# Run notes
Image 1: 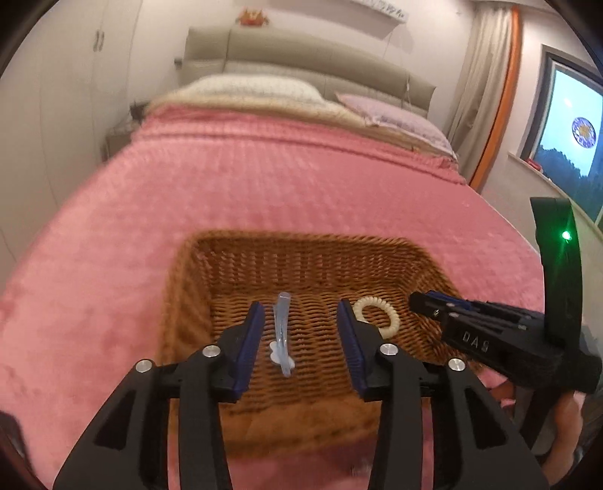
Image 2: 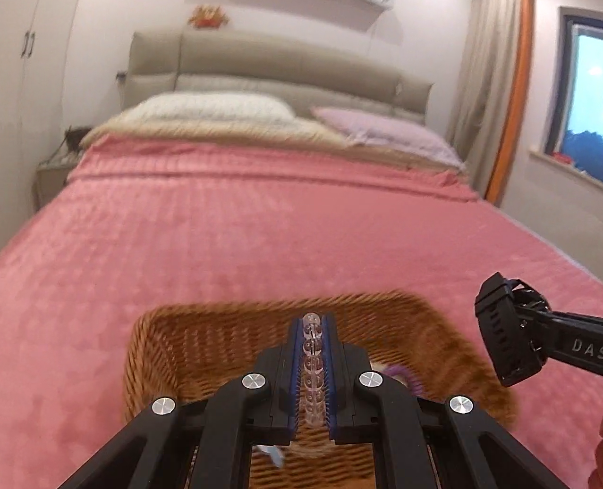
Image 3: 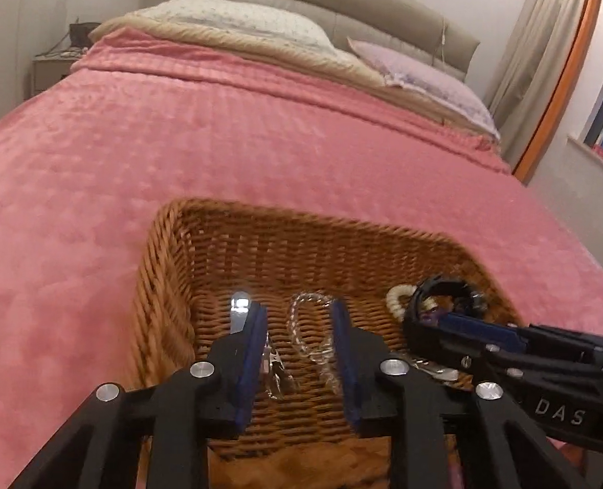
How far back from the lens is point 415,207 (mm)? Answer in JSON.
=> {"value_mm": 473}
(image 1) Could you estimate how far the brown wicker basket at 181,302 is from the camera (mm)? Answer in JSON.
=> {"value_mm": 152}
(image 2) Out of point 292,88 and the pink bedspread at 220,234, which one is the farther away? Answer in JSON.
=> {"value": "point 292,88"}
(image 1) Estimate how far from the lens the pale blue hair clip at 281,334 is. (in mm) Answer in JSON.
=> {"value_mm": 194}
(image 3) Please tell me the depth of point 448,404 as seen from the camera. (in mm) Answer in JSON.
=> {"value_mm": 65}
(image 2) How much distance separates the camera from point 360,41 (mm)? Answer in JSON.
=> {"value_mm": 1566}
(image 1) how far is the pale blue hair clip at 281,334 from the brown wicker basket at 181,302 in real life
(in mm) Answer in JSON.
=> {"value_mm": 90}
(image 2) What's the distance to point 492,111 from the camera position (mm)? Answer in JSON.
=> {"value_mm": 1603}
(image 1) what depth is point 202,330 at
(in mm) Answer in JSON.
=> {"value_mm": 176}
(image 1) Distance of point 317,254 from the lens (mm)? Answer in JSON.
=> {"value_mm": 246}
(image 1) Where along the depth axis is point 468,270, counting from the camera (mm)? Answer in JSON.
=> {"value_mm": 376}
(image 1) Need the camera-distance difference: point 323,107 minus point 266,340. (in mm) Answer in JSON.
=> {"value_mm": 721}
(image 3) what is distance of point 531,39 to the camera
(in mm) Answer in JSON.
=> {"value_mm": 1377}
